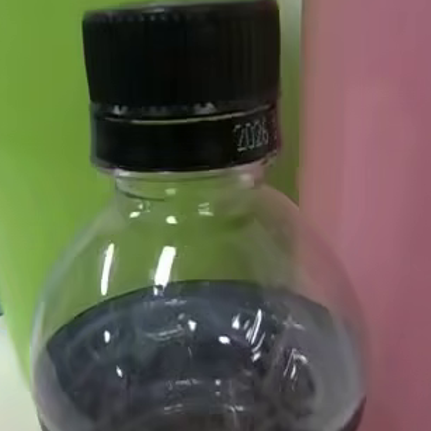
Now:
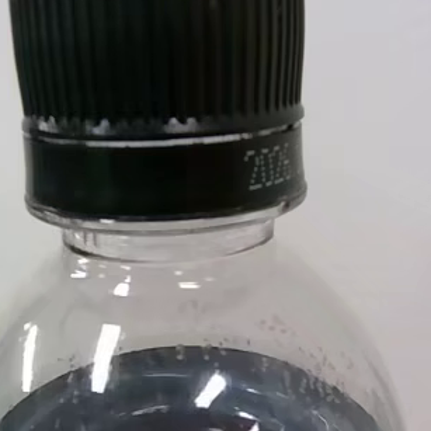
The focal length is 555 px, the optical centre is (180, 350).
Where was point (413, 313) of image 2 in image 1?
out of view
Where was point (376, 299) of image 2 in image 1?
out of view
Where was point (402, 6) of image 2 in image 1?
out of view
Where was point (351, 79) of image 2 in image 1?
out of view
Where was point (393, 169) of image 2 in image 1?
out of view
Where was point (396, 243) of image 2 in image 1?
out of view
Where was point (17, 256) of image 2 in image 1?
out of view
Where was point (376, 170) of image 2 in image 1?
out of view
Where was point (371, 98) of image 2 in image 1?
out of view
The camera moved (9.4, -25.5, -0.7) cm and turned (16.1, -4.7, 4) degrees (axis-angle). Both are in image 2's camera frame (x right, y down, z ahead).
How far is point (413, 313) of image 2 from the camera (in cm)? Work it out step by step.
Match in image 1: out of view, so can't triangulate
Depth ~ 28.5 cm
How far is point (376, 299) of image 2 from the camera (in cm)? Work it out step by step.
Match in image 1: out of view, so can't triangulate
Depth ~ 28.6 cm
